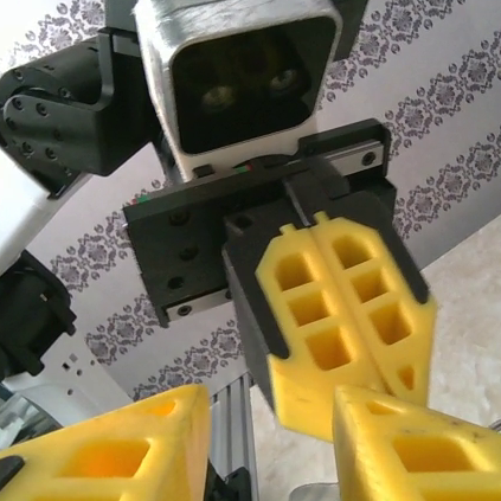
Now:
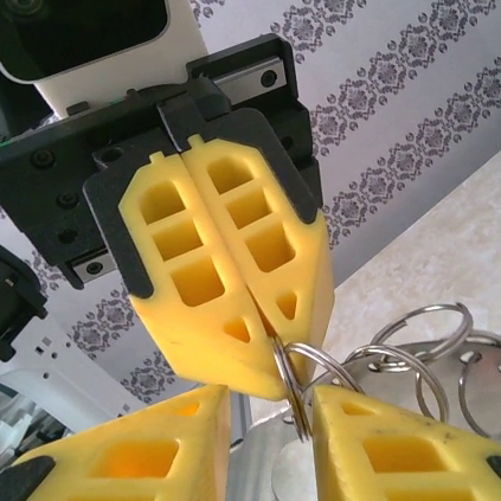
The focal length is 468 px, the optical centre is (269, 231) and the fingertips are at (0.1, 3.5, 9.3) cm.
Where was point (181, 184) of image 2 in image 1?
[311, 256]
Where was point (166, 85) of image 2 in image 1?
[277, 156]
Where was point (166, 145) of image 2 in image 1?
[293, 218]
